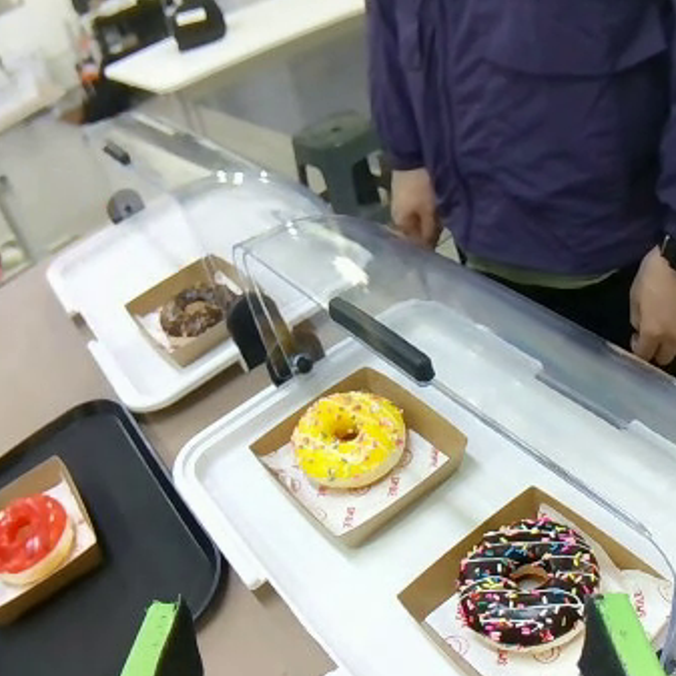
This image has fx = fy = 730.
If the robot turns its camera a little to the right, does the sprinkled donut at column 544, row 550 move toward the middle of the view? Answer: Yes
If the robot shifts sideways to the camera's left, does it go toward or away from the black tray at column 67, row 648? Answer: Toward
